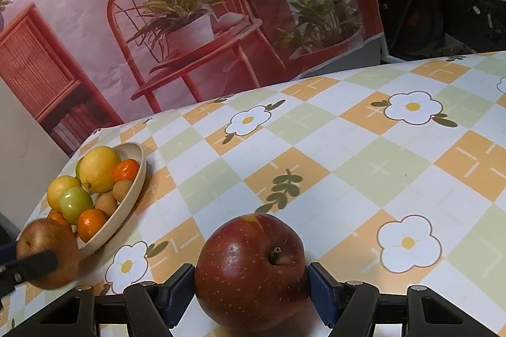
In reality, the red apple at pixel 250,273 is 5.1 cm wide.
